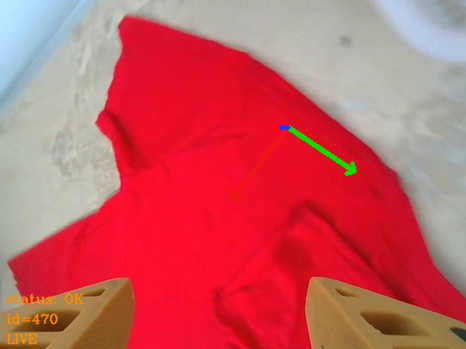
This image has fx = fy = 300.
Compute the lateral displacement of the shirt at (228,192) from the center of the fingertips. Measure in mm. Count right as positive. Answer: 7
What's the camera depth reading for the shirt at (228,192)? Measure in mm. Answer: 321
